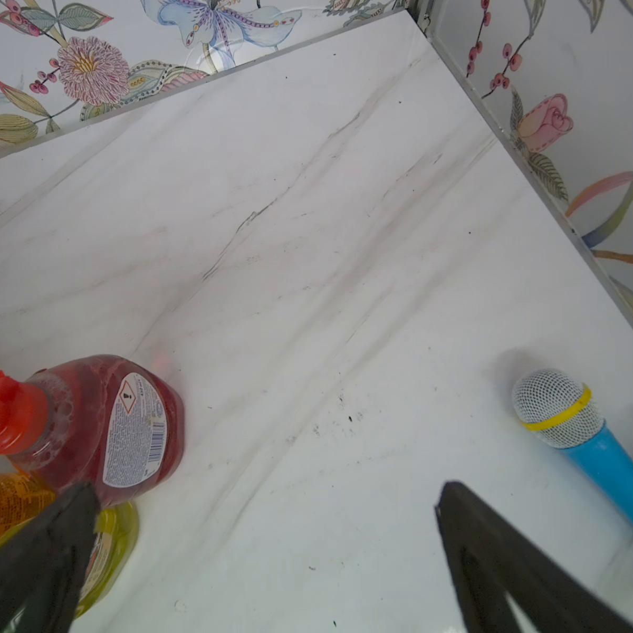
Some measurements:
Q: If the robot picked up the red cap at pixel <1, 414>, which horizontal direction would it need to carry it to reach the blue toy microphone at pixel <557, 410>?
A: right
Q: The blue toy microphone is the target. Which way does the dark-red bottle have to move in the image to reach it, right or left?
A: right
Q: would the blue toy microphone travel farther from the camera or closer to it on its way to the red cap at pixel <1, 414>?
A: closer
